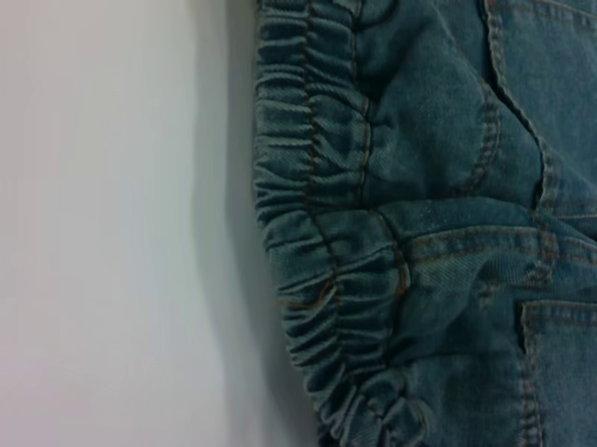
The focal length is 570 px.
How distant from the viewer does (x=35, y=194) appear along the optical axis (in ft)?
0.498

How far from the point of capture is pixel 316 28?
0.194 metres

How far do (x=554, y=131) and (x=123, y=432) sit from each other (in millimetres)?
233

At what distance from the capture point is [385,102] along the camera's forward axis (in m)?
0.201

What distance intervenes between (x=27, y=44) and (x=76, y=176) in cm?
3.7

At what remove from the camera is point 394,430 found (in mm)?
191

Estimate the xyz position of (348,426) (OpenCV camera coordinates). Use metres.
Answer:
(0.018, 0.066, 0.187)

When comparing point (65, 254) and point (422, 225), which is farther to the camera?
point (422, 225)

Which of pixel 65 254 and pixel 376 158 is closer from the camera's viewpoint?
pixel 65 254

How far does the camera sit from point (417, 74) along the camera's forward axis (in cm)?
20.8

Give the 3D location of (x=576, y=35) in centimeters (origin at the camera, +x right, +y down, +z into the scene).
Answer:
(14.7, -9.9, 29.6)

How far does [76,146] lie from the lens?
159 mm

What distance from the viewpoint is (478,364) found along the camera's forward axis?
8.58 inches

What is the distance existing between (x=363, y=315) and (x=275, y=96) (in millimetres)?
78

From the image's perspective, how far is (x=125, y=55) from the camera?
0.556 feet

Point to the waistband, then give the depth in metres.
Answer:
[318, 233], 0.187 metres

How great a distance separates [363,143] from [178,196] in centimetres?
6.6
